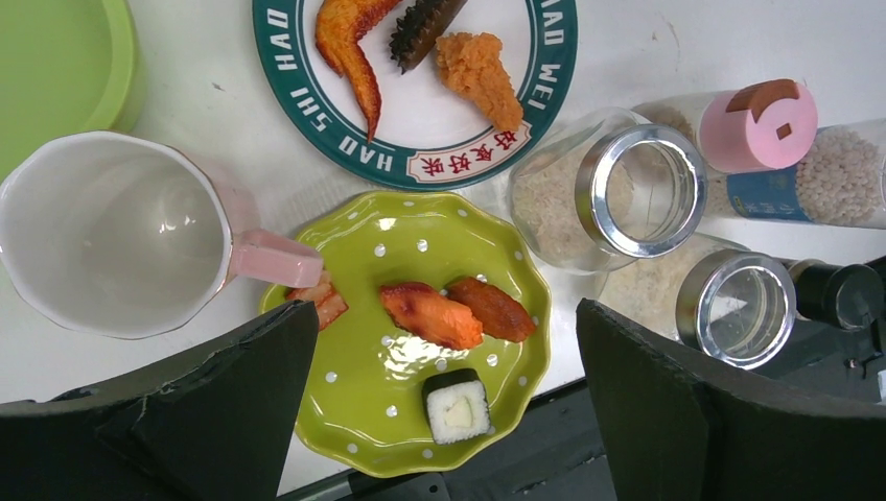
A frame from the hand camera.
### Would a sideways shift to the camera's left take the gripper away from or toward the mug?
toward

### Which way should the mug be pushed to move it toward the middle of the photo, right or left?
right

